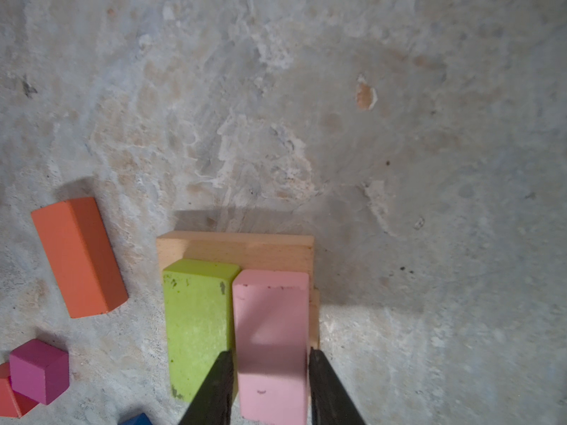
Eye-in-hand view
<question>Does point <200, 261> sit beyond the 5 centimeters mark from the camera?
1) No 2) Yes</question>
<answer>2)</answer>
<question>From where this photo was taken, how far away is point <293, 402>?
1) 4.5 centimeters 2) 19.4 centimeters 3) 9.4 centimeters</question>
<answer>3)</answer>
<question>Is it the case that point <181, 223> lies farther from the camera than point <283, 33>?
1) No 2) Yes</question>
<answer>2)</answer>
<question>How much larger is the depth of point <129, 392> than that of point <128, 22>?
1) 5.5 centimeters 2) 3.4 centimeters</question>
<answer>2)</answer>
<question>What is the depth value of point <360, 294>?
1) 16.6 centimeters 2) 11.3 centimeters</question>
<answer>2)</answer>
